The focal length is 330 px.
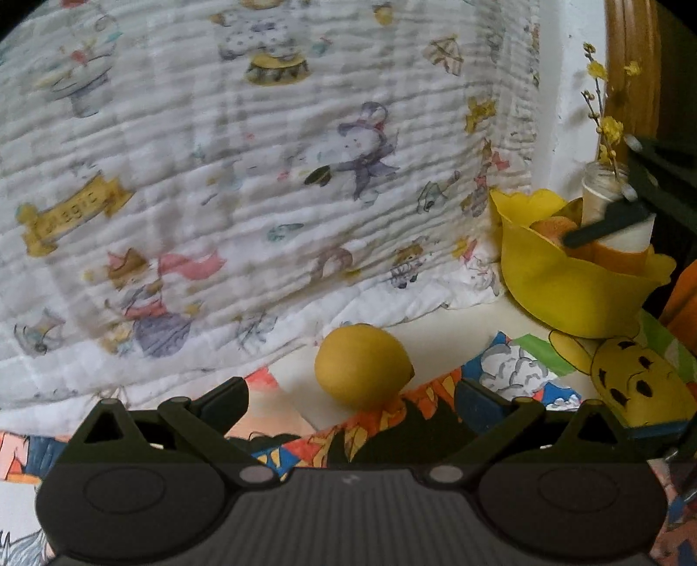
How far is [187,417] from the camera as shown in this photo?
0.283 ft

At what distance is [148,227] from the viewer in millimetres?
148

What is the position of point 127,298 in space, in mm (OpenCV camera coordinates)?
(-133, -2, 158)

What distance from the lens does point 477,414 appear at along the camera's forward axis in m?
0.114

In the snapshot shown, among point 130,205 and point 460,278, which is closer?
point 130,205

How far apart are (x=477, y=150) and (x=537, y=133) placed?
13.4cm

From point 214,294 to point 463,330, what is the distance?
0.689 feet

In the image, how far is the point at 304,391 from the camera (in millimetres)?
223

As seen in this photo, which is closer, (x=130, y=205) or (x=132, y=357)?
(x=130, y=205)

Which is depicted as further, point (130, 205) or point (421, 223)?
point (421, 223)

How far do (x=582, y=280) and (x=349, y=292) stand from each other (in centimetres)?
19.9

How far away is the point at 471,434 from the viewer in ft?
0.628

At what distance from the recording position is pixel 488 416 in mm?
106

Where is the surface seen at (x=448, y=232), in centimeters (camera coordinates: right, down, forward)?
(9.3, -6.7, 29.7)

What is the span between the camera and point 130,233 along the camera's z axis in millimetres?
143

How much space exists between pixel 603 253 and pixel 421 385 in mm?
208

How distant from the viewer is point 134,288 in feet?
0.520

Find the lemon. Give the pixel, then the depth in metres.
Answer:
(363, 365), 0.195 metres
